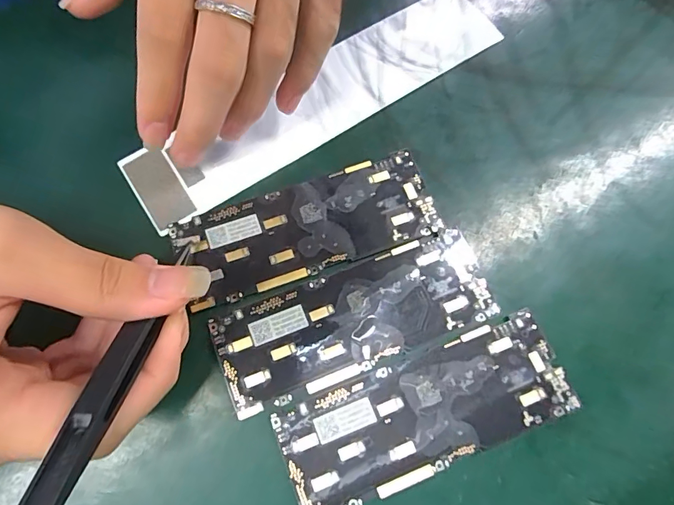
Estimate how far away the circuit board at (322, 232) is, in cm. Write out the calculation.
Endpoints: (191, 262), (425, 187)
Actual size ~ 11.8 cm
Size in the image = sqrt((425 - 191)**2 + (262 - 187)**2) = 246 px
Focal length ~ 430 px
Distance from the camera = focal length * actual size / size in the image = 430 * 11.8 / 246 = 20.6 cm
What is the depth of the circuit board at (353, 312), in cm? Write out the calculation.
Endpoints: (223, 370), (480, 271)
Actual size ~ 12.3 cm
Size in the image = sqrt((480 - 223)**2 + (370 - 271)**2) = 275 px
Distance from the camera = focal length * actual size / size in the image = 430 * 12.3 / 275 = 19.2 cm
